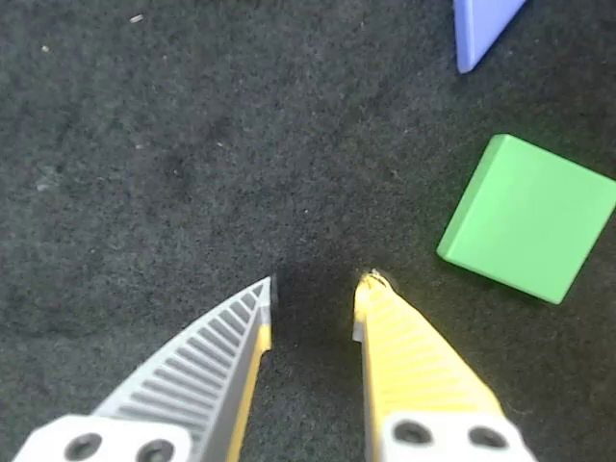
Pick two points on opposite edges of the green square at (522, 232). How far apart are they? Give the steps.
Actual span: about 3.9 cm
Edges: (501, 283), (557, 155)
Apparent span = sqrt((557 - 501)^2 + (283 - 155)^2) = 140 px
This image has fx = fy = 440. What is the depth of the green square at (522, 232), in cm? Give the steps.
Distance = focal length * actual span / apparent span = 440 * 3.9 / 140 = 12.3 cm
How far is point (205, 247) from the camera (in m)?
0.142
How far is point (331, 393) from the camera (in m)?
0.151
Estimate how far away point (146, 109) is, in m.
0.134
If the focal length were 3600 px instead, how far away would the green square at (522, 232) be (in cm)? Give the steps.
Distance = focal length * actual span / apparent span = 3600 * 3.9 / 140 = 100.3 cm
